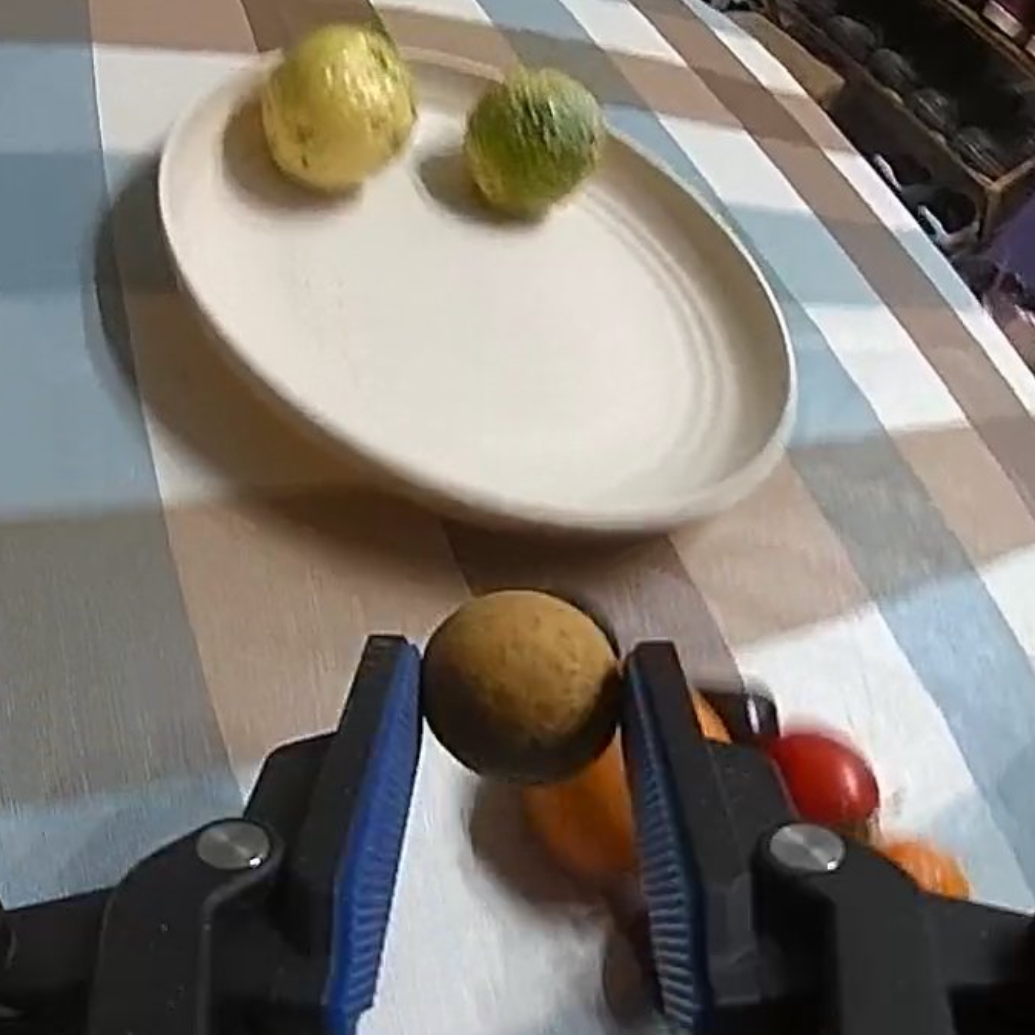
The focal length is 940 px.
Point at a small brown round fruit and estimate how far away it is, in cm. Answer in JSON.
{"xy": [524, 679], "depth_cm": 11.6}
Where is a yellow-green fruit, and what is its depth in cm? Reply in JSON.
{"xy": [335, 105], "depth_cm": 25.2}
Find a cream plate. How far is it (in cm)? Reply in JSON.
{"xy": [584, 367], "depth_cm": 28.2}
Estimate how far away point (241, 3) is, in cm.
35.2
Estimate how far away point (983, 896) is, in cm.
21.4
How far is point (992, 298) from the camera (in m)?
0.93
